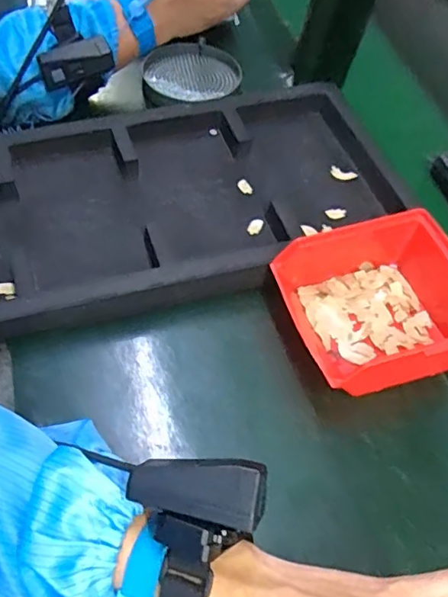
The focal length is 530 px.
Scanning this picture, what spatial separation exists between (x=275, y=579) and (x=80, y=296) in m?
0.243

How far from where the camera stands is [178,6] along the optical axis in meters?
0.547

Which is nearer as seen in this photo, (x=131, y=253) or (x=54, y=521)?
(x=54, y=521)

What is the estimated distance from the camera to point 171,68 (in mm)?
648

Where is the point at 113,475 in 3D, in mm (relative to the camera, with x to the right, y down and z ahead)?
(-66, 105, 303)

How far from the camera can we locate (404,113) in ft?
2.078

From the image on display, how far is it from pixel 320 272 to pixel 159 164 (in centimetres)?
18.8

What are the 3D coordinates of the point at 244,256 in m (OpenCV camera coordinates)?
(0.015, -0.034, 0.458)

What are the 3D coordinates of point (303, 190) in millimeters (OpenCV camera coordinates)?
(74, -104, 544)

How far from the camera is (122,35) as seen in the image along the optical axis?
544 millimetres

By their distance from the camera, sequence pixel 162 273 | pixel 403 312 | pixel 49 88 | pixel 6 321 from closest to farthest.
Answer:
pixel 6 321 → pixel 162 273 → pixel 403 312 → pixel 49 88

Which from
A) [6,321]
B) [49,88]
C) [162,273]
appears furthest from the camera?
[49,88]

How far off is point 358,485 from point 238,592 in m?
0.141

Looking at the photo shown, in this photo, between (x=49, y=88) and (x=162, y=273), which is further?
(x=49, y=88)

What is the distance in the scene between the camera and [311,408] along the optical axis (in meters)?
0.410

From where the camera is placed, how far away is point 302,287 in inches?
18.78

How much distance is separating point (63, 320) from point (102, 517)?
0.176m

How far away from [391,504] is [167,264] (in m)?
0.240

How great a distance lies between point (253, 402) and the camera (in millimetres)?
411

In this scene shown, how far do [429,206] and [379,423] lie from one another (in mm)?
369

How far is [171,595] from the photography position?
0.885 feet

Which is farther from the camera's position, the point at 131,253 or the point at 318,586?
the point at 131,253

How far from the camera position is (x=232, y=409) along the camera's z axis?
40.9cm
